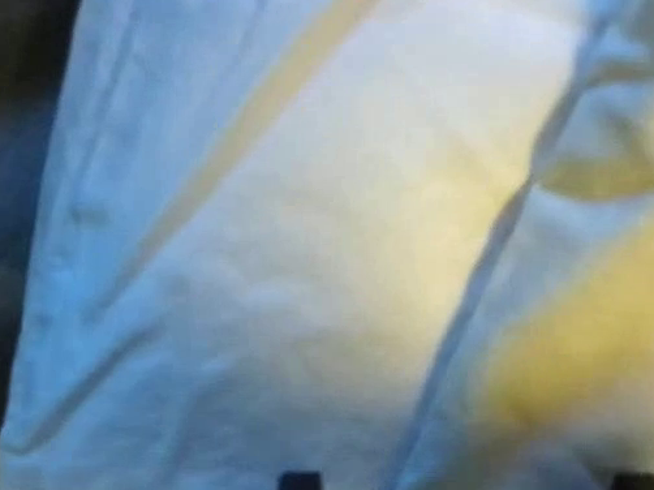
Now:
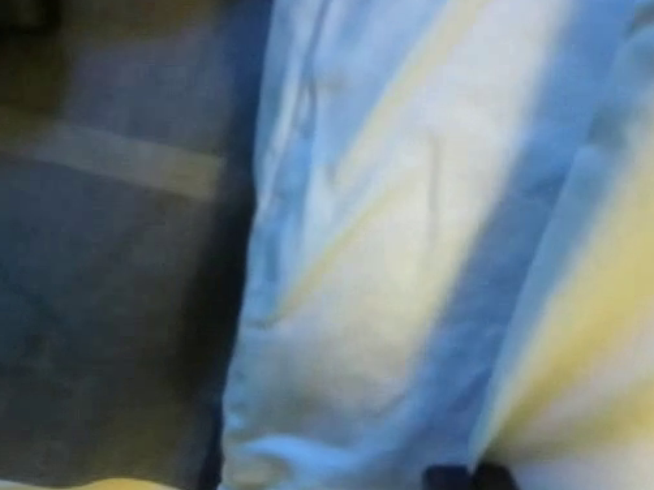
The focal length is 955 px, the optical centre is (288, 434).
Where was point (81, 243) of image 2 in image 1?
out of view
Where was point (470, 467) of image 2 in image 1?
moved
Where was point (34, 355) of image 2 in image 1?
out of view
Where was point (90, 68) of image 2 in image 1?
out of view
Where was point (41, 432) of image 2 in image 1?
out of view
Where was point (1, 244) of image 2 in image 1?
out of view
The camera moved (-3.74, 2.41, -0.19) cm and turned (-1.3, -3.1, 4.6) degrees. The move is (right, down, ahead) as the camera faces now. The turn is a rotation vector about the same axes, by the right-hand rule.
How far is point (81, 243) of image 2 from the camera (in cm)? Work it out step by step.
Same point in image 1: out of view, so can't triangulate
Depth: about 20.9 cm
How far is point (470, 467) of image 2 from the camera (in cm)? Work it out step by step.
Same point in image 1: it moved, so can't triangulate
Depth: about 16.4 cm
